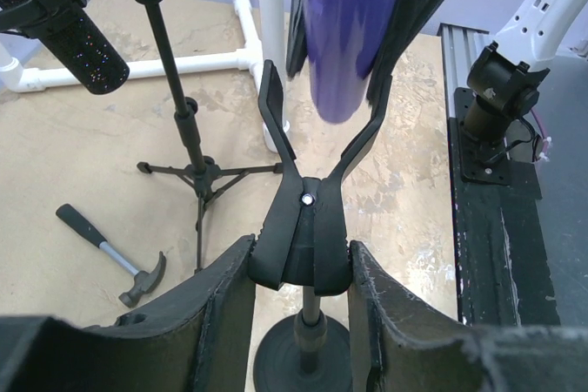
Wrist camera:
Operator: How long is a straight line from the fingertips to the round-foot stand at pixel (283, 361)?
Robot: 27.3 centimeters.
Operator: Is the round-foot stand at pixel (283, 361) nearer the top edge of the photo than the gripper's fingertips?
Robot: No.
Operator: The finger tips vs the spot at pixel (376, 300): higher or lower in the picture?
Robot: Higher.
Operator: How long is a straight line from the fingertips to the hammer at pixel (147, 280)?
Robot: 32.5 centimeters.
